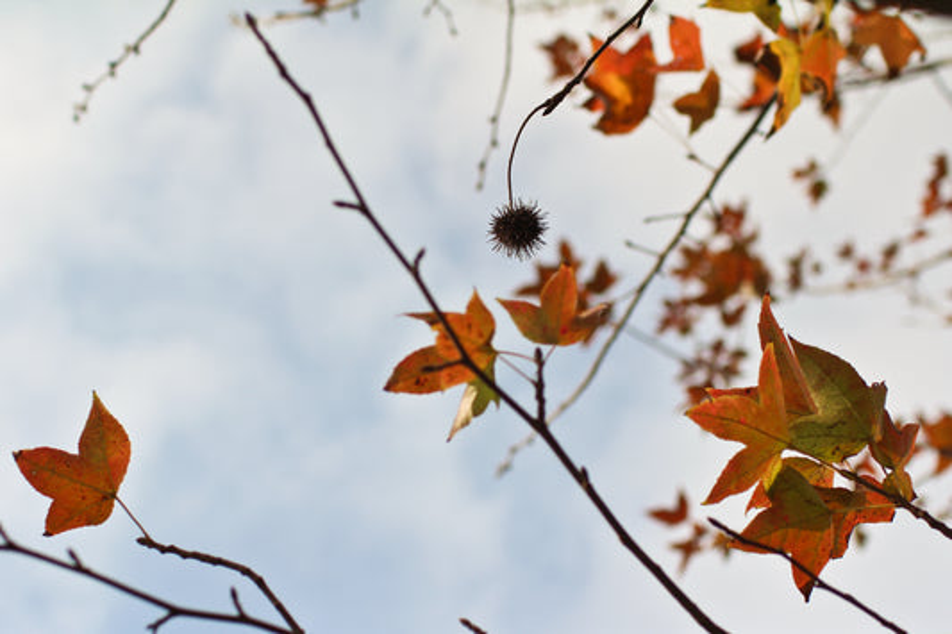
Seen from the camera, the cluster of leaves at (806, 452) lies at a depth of 0.388 meters.
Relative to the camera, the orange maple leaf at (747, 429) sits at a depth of 0.383 meters.
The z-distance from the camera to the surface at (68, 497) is 0.416 meters.
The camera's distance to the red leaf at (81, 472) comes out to 0.414 meters.
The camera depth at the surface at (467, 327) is 0.395 meters.
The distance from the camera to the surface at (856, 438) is 0.386 meters.
